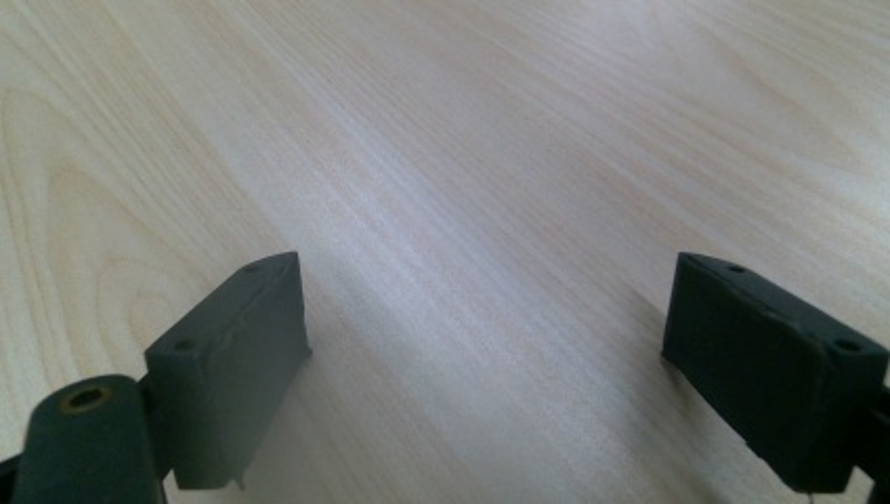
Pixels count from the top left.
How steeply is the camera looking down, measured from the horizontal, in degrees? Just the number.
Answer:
61
